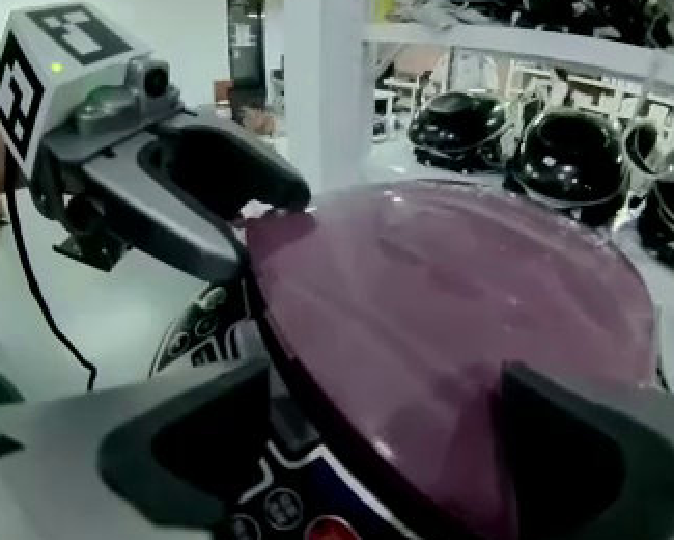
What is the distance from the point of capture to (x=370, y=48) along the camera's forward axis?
2.660ft

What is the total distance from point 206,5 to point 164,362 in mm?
4495

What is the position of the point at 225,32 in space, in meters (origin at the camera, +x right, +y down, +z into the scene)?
(-1.558, -2.945, 3.255)

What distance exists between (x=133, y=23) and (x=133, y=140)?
4248mm

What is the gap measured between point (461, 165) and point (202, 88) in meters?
3.899

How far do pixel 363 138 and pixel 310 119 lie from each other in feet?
0.663

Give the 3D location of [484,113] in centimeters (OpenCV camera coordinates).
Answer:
(48.2, -50.8, 87.1)

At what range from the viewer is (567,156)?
58.7cm

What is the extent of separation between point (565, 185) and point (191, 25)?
430.2 cm

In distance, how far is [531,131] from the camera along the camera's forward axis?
670 mm

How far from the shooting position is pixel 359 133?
39.57 inches

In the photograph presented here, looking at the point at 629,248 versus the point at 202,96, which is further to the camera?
the point at 202,96

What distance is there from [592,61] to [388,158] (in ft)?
2.321

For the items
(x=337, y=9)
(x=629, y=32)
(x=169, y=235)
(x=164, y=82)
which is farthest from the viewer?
(x=337, y=9)

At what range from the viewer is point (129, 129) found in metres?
0.154

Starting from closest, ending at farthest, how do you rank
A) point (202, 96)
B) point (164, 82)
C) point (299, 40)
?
point (164, 82)
point (299, 40)
point (202, 96)

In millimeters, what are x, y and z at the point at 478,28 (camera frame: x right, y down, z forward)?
(301, -524, 511)

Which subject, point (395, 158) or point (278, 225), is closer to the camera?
point (278, 225)

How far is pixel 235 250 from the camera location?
0.450 ft

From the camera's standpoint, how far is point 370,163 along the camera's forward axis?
1017 mm

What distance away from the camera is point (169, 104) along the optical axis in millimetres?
177

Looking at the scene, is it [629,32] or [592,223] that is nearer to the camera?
[629,32]

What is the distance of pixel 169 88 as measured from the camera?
16.9 cm
